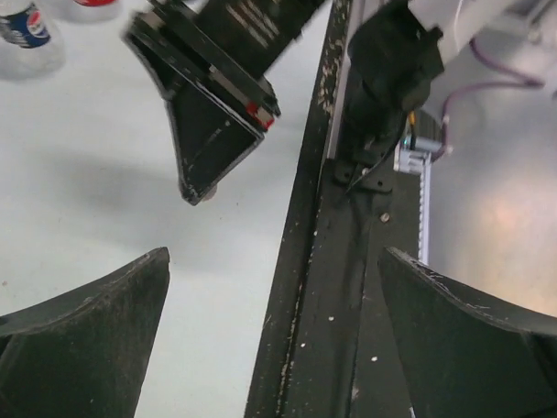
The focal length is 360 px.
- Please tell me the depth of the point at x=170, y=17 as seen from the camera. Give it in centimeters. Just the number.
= 19.6
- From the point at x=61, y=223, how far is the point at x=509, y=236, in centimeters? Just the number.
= 50.0
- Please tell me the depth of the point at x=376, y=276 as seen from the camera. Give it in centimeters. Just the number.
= 37.8
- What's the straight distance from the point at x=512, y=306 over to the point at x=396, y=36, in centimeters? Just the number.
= 30.7
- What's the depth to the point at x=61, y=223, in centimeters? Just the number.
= 36.7
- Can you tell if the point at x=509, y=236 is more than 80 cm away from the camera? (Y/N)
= N
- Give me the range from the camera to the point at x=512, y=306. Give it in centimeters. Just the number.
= 8.9
